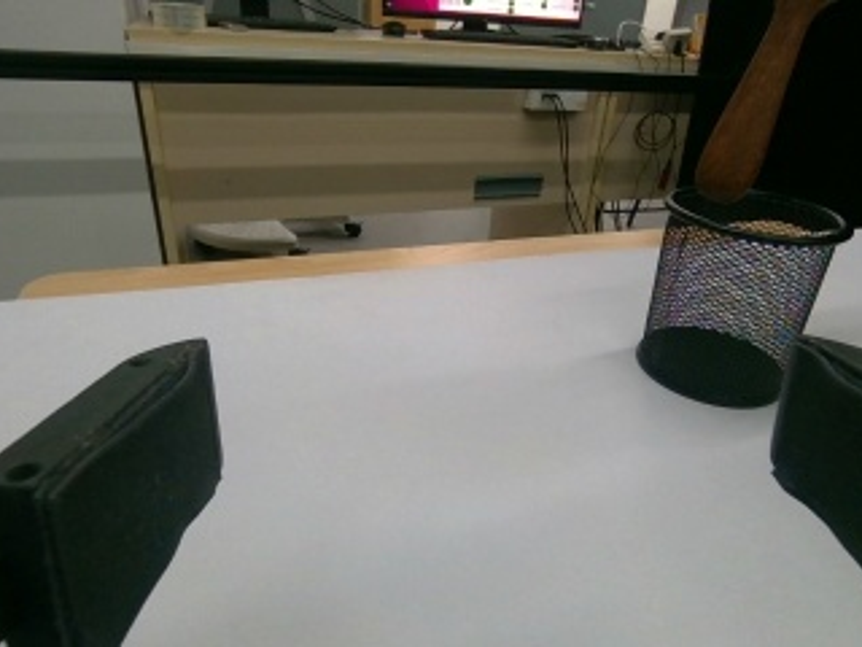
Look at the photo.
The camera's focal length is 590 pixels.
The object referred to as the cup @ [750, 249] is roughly 12.5cm long.
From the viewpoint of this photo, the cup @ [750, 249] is 27.7cm away.
